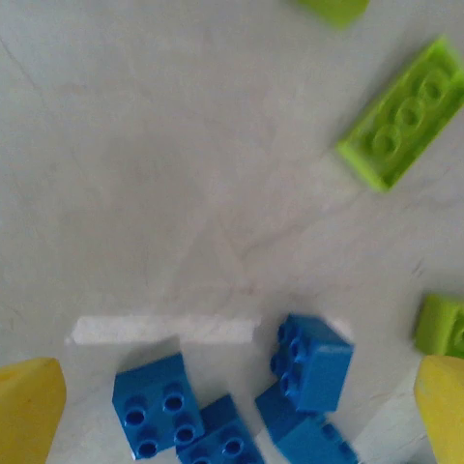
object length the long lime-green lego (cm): 6.7
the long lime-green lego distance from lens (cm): 16.8
